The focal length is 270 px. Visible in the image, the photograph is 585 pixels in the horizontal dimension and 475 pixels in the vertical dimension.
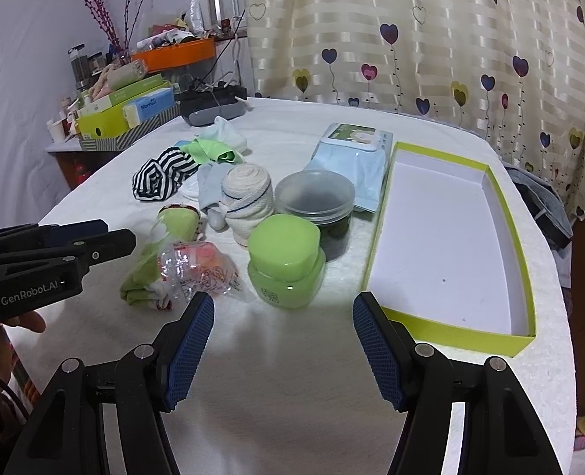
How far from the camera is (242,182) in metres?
0.213

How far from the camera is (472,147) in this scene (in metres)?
0.428

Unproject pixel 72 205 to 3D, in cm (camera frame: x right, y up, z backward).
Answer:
(-37.5, 5.2, -34.6)

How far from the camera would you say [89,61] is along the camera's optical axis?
0.748m

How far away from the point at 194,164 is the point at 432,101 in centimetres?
65.7

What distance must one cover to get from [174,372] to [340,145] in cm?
25.7

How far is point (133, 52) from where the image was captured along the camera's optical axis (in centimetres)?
67.9

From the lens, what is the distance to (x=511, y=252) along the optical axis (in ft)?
0.680

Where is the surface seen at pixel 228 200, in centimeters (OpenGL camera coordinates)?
(-5.4, 3.1, -22.2)

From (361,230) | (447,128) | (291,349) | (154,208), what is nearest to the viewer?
(291,349)

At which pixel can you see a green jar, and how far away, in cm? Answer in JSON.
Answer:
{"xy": [285, 264], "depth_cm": 17.2}

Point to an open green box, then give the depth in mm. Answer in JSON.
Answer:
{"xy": [453, 331], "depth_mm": 155}

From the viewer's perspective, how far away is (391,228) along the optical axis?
26.8 cm

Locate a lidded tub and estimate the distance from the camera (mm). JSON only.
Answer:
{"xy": [315, 197], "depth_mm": 221}

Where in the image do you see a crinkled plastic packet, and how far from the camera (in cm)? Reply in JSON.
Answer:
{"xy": [194, 270], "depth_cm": 19.8}

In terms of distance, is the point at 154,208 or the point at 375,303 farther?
the point at 154,208

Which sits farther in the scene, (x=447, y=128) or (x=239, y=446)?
(x=447, y=128)

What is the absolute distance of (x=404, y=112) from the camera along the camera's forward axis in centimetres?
70.1

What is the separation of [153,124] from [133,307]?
56.1cm

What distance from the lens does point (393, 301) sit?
207mm

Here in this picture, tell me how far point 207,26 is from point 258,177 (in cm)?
90.1
